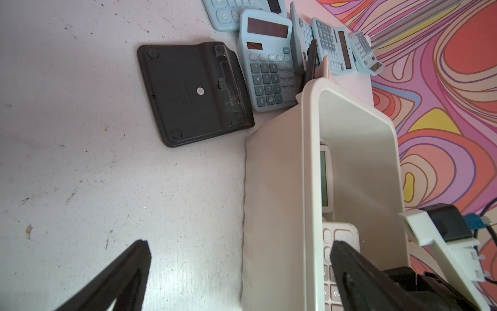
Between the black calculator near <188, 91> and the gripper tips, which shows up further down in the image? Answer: The gripper tips.
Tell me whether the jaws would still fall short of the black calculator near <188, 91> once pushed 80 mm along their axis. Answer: Yes.
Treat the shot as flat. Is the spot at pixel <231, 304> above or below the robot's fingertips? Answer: Below.
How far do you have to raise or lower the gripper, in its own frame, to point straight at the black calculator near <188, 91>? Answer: 54 mm up.
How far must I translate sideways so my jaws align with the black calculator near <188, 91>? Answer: 77 mm left.
